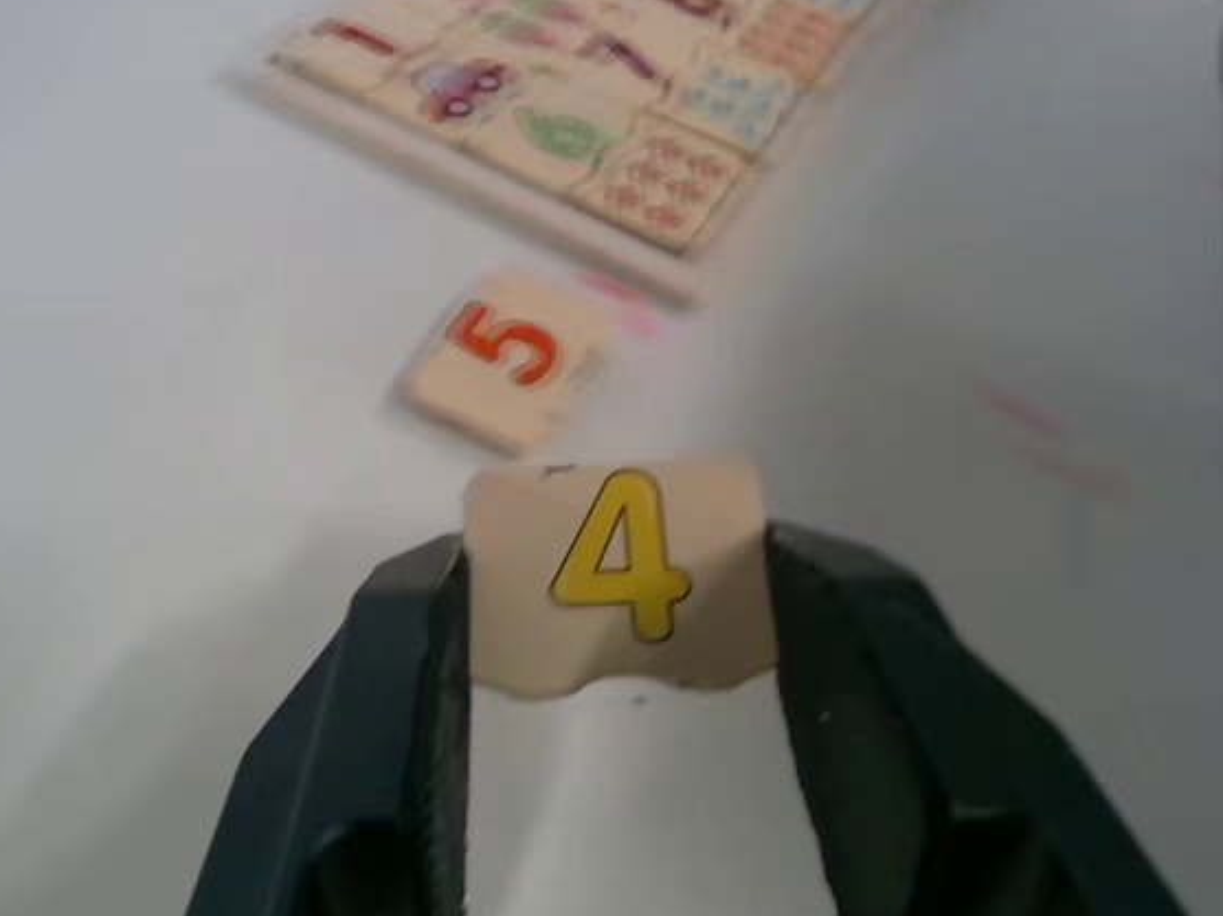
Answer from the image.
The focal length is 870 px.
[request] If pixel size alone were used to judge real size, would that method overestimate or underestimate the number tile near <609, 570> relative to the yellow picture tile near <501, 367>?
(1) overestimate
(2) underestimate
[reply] 1
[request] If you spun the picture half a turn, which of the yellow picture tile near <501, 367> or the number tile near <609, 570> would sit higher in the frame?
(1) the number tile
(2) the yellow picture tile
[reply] 1
